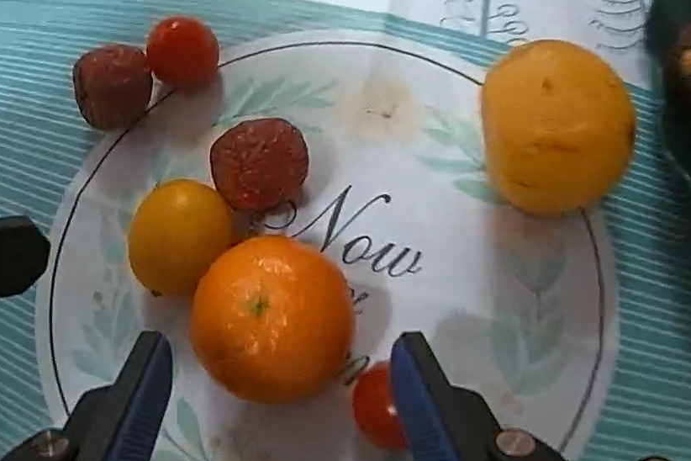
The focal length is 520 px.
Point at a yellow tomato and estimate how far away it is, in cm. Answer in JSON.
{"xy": [180, 247], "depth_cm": 14.3}
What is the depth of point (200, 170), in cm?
18.1
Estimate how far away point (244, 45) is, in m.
0.201
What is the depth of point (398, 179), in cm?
17.0
